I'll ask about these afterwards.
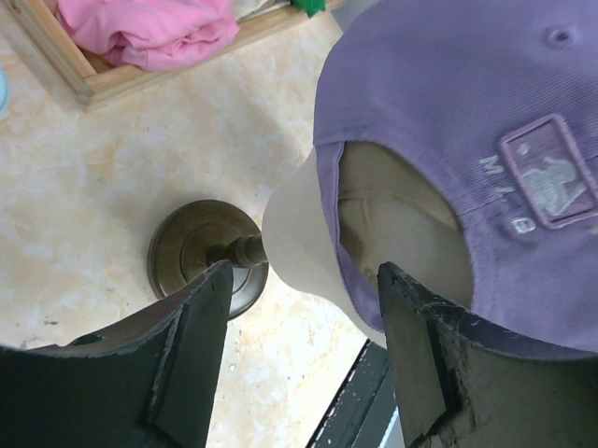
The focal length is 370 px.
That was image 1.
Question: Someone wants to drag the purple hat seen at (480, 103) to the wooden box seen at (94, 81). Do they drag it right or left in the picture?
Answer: left

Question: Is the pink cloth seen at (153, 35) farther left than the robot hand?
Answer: yes

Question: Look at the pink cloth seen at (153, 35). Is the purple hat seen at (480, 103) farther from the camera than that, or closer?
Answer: closer

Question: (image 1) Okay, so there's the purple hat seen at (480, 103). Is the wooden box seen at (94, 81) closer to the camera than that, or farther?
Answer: farther

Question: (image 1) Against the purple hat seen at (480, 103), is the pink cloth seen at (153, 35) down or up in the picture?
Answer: up

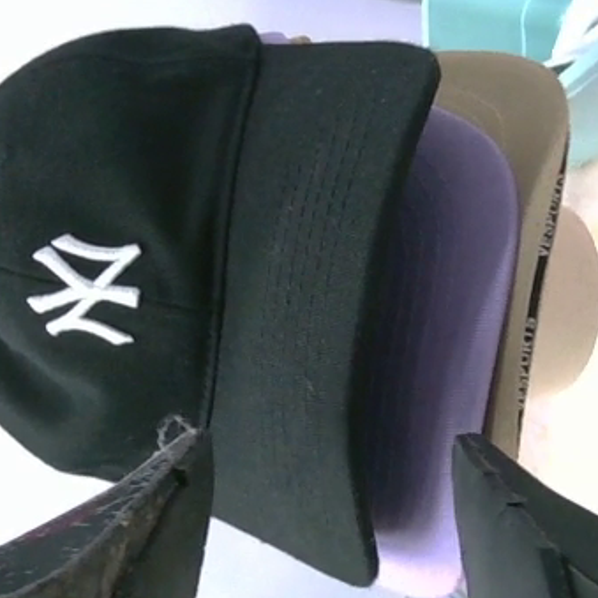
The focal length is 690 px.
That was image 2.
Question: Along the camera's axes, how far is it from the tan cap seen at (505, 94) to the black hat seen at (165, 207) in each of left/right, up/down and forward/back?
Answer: left 0.09 m; down 0.03 m; forward 0.02 m

